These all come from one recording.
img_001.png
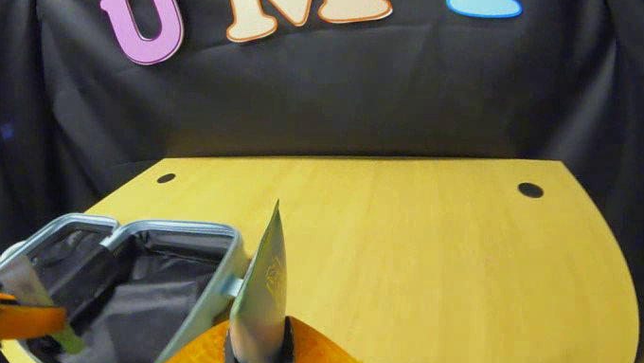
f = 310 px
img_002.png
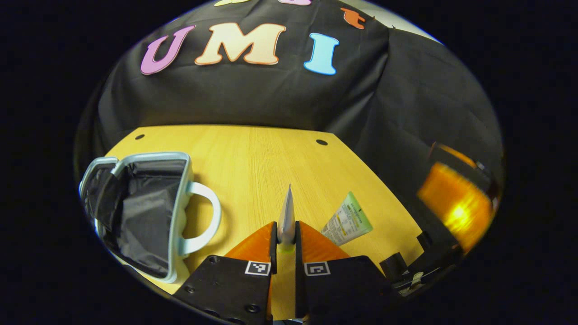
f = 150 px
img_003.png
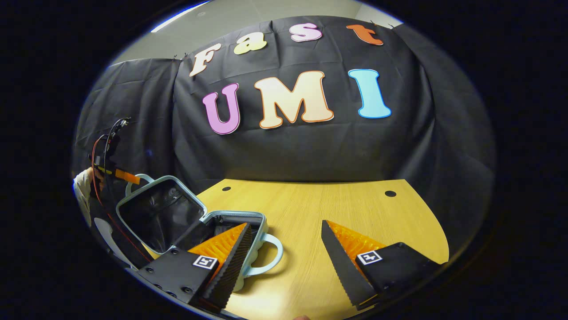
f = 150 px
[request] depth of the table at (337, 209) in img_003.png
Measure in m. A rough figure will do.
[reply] 0.49 m
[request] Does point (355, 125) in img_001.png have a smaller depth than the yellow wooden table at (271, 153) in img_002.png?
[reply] no
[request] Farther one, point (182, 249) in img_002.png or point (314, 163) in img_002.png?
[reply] point (314, 163) in img_002.png
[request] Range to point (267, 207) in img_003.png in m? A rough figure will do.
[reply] 0.56 m
